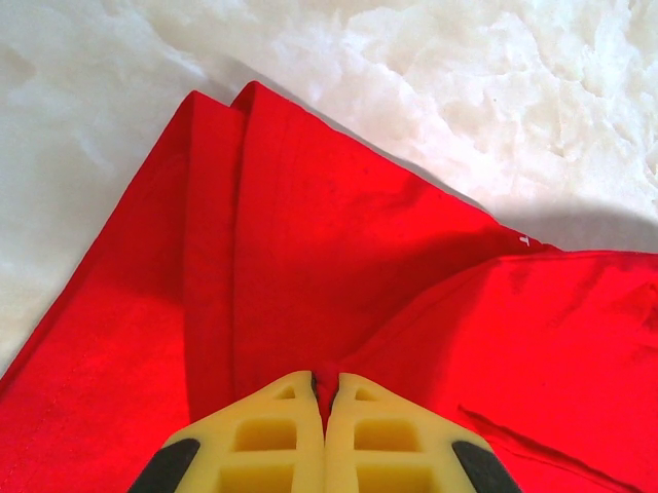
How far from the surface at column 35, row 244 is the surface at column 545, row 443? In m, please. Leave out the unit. 0.264
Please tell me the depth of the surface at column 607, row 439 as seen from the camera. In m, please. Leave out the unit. 0.249
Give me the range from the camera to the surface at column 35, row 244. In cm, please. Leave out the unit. 13.1
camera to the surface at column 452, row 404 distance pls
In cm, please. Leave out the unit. 19.4
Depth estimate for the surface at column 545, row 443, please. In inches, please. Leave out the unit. 8.9
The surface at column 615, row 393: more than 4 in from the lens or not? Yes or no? yes
